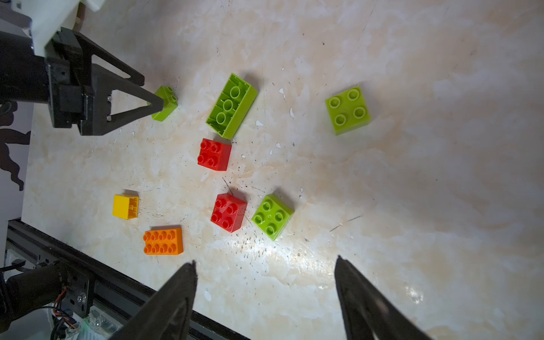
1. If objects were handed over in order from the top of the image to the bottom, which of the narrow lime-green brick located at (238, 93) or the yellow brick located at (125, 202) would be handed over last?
the yellow brick
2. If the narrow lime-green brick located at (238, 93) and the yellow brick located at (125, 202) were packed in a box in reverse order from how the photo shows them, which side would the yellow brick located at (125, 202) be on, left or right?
right
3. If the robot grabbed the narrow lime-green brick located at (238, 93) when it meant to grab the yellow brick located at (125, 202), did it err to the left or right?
right
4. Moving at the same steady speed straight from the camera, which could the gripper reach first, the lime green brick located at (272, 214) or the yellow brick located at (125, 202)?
the lime green brick
